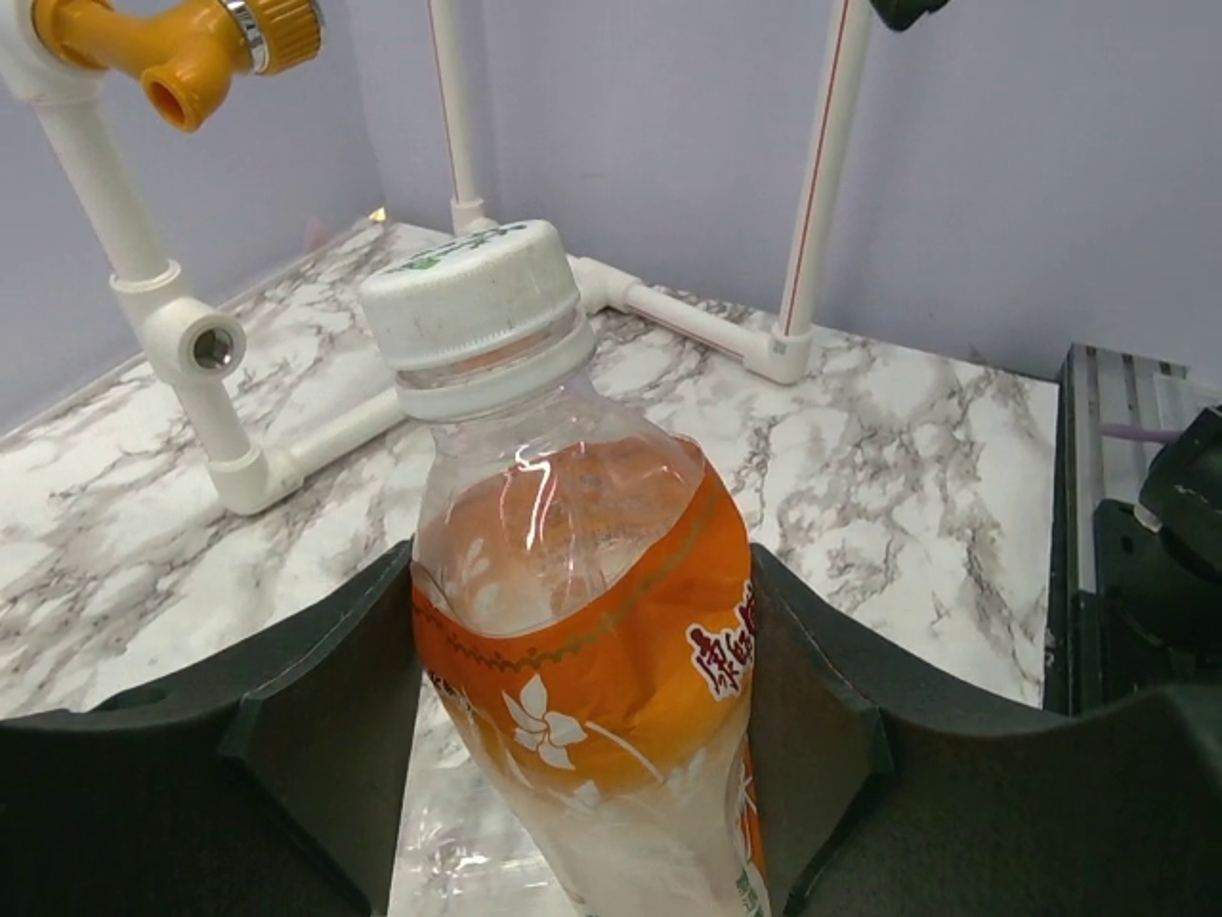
Determine the physical width of the white pipe seen at [73, 125]. Tell me briefly.
The white pipe seen at [73, 125]: about 0.024m.
length the white pipe seen at [73, 125] please
Answer in a sentence.
It's about 0.091m long.
What is the depth value of the bottle seen at [583, 610]? Answer in a sentence.
That's 0.104m.
